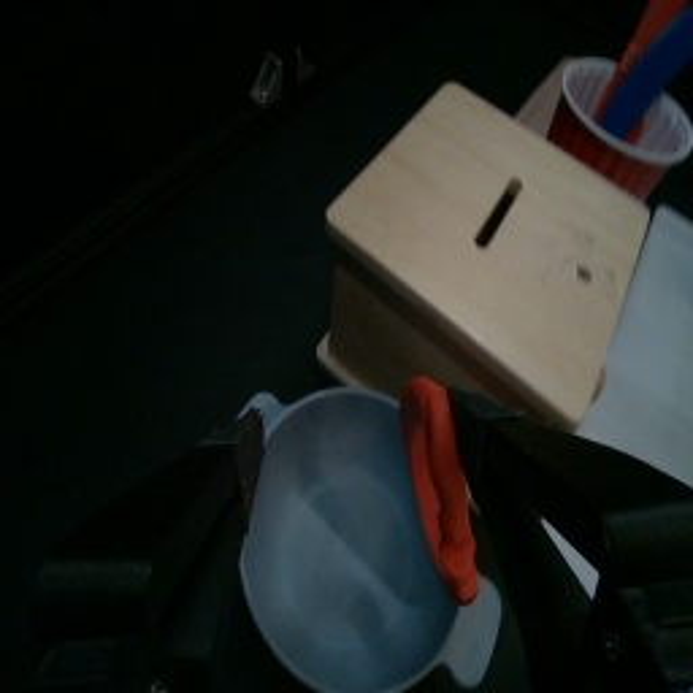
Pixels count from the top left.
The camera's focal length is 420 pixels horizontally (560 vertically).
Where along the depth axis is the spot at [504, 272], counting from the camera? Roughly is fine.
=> 0.23 m
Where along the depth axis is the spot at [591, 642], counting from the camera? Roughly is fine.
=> 0.08 m
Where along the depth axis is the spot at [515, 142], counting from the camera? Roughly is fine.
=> 0.28 m
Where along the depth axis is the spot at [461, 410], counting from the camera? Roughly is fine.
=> 0.13 m
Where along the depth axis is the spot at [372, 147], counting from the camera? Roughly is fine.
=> 0.41 m
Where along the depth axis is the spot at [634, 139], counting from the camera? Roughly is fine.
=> 0.32 m
